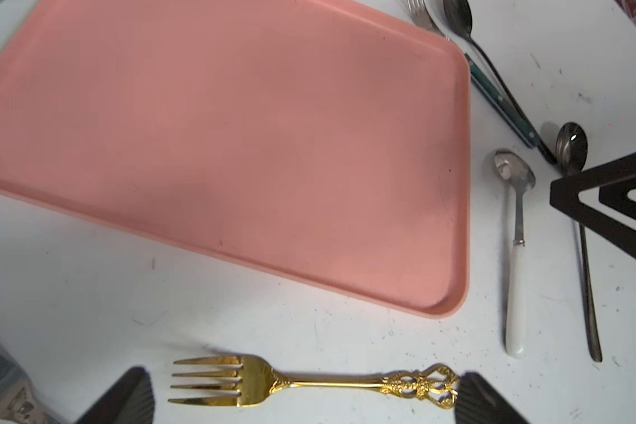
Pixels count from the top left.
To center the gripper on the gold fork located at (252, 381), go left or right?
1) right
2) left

2)

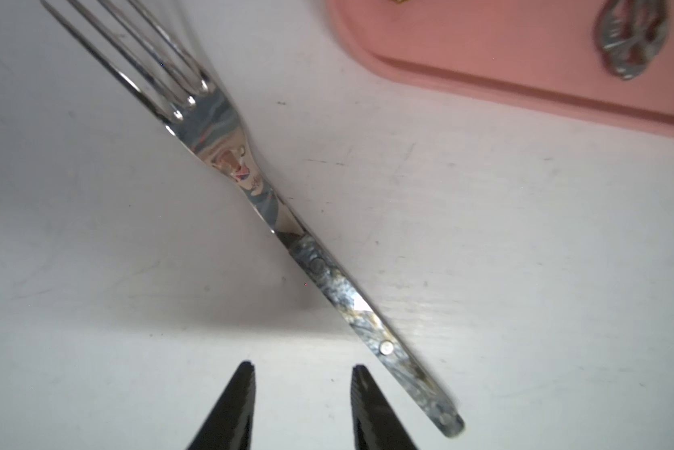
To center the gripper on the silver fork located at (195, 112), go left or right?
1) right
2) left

2)

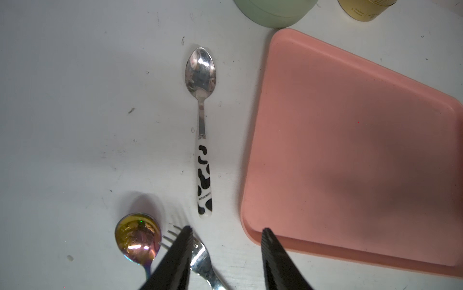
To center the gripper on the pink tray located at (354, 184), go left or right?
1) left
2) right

2)

